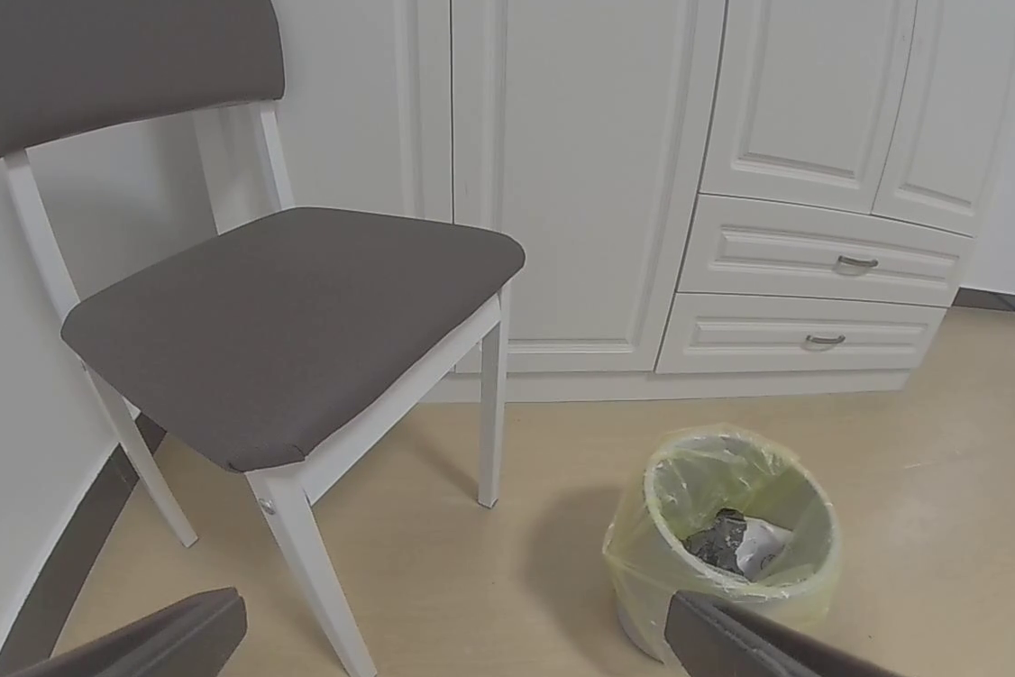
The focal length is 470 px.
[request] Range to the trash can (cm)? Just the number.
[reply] 51.5
